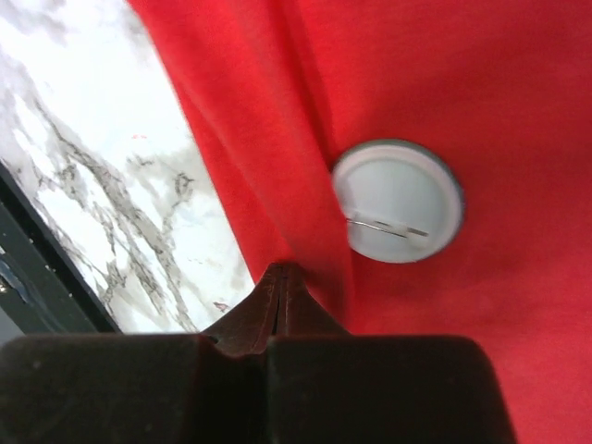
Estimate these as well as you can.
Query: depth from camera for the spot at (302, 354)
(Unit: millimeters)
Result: ~33 millimeters
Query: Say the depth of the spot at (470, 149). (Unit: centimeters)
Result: ~9.5 centimeters
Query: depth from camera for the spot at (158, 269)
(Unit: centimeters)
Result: ~19.3 centimeters
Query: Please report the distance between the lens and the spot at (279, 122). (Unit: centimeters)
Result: ~10.9 centimeters
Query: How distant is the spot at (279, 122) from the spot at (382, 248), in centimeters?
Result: ~5.2 centimeters
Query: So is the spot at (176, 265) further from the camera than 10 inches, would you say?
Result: no
